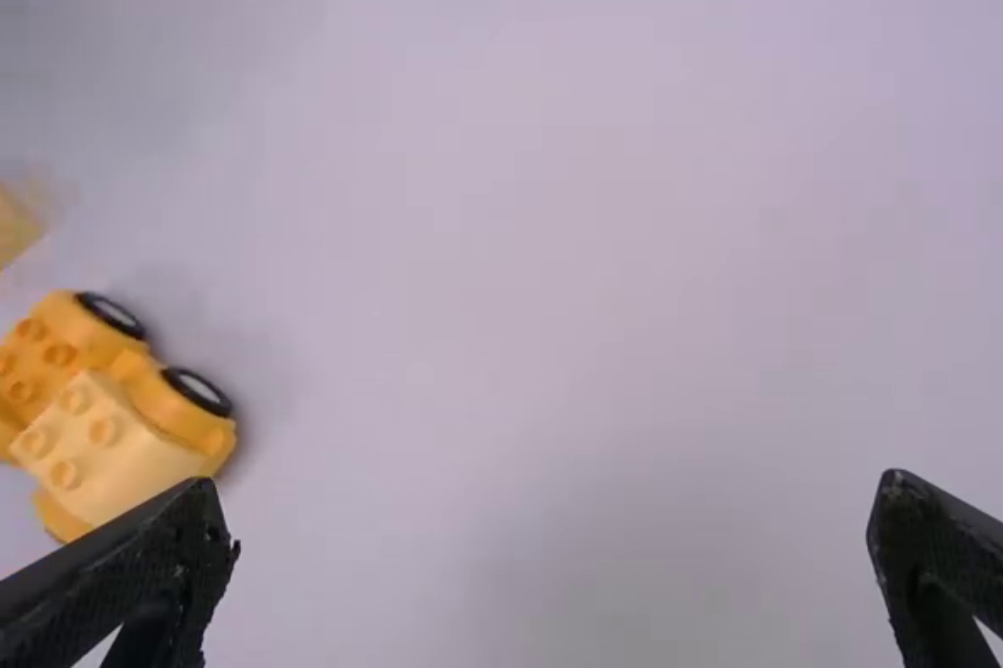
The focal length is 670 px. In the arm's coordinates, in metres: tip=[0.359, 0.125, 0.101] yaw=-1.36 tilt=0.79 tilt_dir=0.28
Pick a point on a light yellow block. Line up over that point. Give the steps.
Light yellow block: pixel (99, 460)
Where the gripper would land: (580, 504)
Gap right in the image: about -0.148 m
Gap up in the image: about 0.013 m
Image right, in the arm's axes = (cos(yaw), sin(yaw)) = (cos(-1.36), sin(-1.36)) = (0.209, -0.978)
Image up, in the arm's axes = (-sin(yaw), cos(yaw)) = (0.978, 0.209)
Move = gap right * image right + gap up * image up = -0.148 * (0.209, -0.978) + 0.013 * (0.978, 0.209) = (-0.018, 0.147) m
Goal = tip + move = (0.359, 0.125) + (-0.018, 0.147) = (0.341, 0.272) m
Distance to move = sqrt((-0.018)^2 + 0.147^2) = 0.148 m
Lined up already (within 0.02 m)? 0.148 >= 0.02, so no
